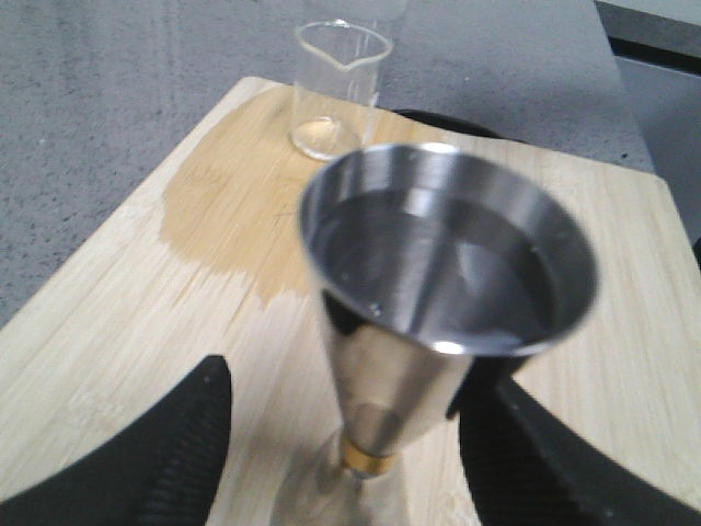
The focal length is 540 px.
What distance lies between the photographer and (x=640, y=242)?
291 mm

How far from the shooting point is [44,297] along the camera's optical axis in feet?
0.676

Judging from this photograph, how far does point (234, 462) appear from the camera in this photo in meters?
0.172

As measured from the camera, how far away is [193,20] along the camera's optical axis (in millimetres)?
462

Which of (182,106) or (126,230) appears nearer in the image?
(126,230)

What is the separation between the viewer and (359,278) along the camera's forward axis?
4.05 inches

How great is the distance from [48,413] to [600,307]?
0.225 m

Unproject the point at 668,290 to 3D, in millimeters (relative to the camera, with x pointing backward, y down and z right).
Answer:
(-266, 24, 155)

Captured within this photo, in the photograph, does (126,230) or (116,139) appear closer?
(126,230)

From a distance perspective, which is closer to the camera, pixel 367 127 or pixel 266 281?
pixel 266 281

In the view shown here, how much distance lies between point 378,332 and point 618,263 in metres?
0.239

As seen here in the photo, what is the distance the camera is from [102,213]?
0.266 m

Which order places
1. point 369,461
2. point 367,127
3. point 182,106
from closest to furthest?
point 369,461 → point 367,127 → point 182,106

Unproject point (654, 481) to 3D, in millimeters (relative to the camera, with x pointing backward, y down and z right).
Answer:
(-190, 84, 106)

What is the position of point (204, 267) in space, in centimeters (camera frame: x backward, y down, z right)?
(-23.1, 1.2, -6.3)

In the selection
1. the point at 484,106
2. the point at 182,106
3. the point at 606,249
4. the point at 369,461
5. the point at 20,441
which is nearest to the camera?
the point at 369,461

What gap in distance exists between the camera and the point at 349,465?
0.407 ft

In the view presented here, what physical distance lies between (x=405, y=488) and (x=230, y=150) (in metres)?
0.199

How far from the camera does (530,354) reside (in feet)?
0.248

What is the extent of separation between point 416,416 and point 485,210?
0.135 feet

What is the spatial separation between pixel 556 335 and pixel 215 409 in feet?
0.206

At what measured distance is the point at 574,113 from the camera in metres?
0.448

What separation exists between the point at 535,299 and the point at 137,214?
0.202 m
